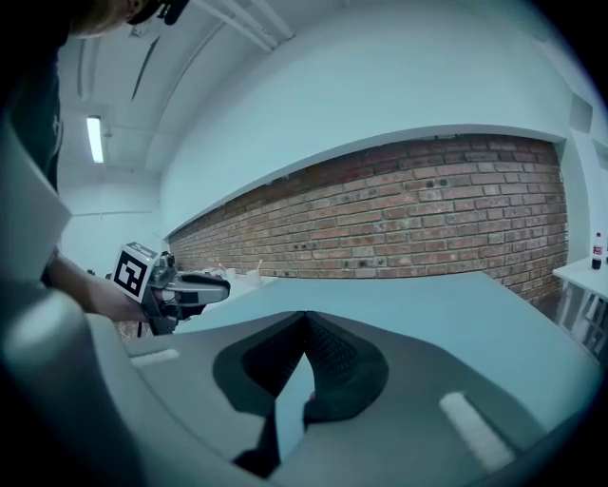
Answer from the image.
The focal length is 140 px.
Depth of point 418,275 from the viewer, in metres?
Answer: Roughly 0.57 m from the viewpoint.
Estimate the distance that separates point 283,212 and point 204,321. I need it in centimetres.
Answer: I'd say 72 cm.
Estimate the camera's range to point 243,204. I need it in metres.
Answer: I'd estimate 1.09 m.
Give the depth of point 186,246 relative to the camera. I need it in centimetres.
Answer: 193 cm.
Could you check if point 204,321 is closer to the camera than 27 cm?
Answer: no
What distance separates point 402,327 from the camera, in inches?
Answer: Roughly 12 in from the viewpoint.
